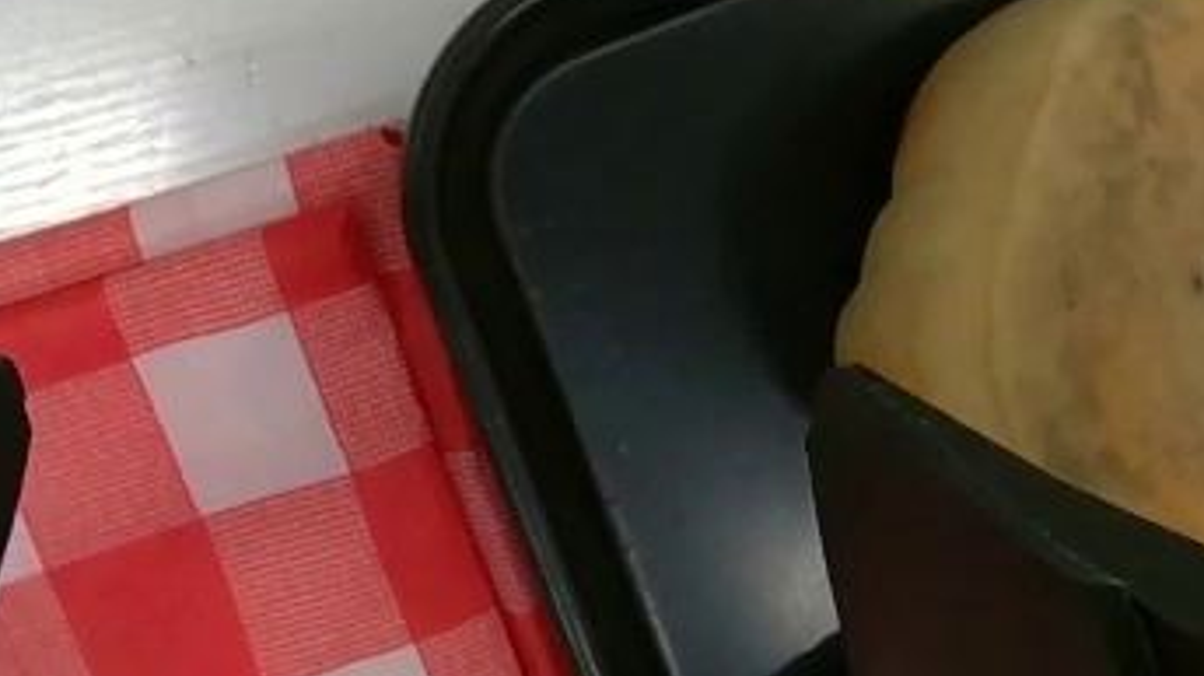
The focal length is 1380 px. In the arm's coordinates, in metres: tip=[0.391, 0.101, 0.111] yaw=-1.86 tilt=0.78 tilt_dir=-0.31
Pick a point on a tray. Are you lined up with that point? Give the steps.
Tray: at (526, 334)
Where the gripper would land if lowered vertically: (426, 291)
Error right in the image: about 0.018 m
Error up in the image: about -0.010 m
Image right, in the arm's axes = (cos(yaw), sin(yaw)) = (cos(-1.86), sin(-1.86)) = (-0.285, -0.958)
Image up, in the arm's axes = (-sin(yaw), cos(yaw)) = (0.958, -0.285)
Move = error right * image right + error up * image up = 0.018 * (-0.285, -0.958) + (-0.010) * (0.958, -0.285) = (-0.015, -0.014) m
Goal = tip + move = (0.391, 0.101) + (-0.015, -0.014) = (0.376, 0.087) m
Length of the move = sqrt((-0.015)^2 + (-0.014)^2) = 0.021 m
Lined up (within 0.02 m)? 0.021 >= 0.02, so no
